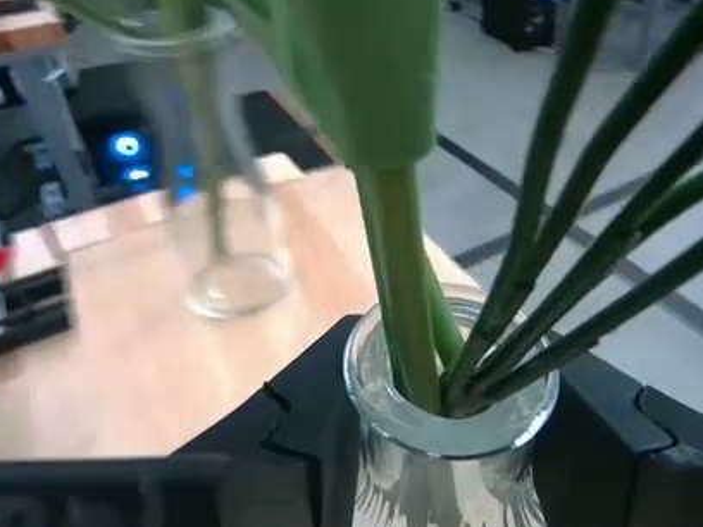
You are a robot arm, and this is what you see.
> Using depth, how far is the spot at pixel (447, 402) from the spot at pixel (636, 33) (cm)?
344.3
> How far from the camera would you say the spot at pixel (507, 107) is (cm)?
262.3
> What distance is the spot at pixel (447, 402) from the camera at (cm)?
7.4
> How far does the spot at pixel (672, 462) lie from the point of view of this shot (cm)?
5.3
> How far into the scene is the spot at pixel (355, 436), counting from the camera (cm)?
9.1
